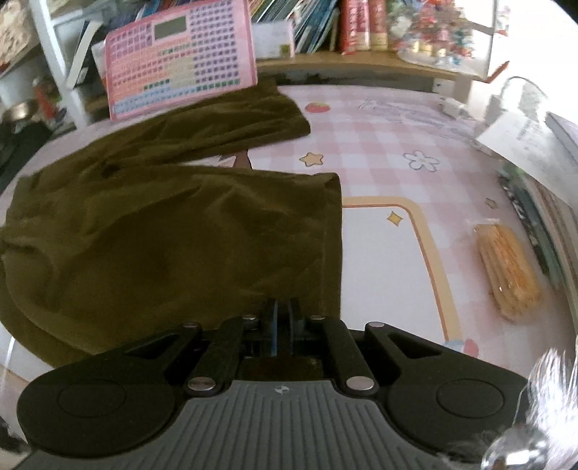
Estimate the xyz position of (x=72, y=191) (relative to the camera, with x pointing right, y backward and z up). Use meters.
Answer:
(-0.269, -0.270, 0.064)

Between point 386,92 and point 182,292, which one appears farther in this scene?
point 386,92

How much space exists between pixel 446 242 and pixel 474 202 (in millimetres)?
74

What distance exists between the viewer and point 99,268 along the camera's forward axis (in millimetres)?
200

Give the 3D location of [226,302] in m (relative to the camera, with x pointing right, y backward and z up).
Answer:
(-0.035, -0.173, -0.040)

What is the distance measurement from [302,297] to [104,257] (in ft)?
0.582

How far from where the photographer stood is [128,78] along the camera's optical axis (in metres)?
0.402

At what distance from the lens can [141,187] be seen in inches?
10.46

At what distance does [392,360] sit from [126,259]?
0.216 m

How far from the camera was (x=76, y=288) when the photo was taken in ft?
0.612

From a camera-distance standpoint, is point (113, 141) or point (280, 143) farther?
point (113, 141)

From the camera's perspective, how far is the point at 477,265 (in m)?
0.176

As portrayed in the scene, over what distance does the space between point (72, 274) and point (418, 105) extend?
1.674 feet

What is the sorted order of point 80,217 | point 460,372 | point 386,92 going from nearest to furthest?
point 460,372 < point 80,217 < point 386,92

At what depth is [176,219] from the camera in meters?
0.227

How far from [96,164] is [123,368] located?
1.054 feet

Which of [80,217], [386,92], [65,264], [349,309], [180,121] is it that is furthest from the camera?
[386,92]

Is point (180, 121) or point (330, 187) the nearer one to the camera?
point (330, 187)

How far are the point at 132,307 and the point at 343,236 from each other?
0.173m

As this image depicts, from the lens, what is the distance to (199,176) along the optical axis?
0.258 metres

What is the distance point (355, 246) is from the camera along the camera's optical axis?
0.663 feet

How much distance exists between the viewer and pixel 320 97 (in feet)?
1.260

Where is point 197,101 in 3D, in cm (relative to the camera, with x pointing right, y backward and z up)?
(-15.1, -43.0, 25.6)
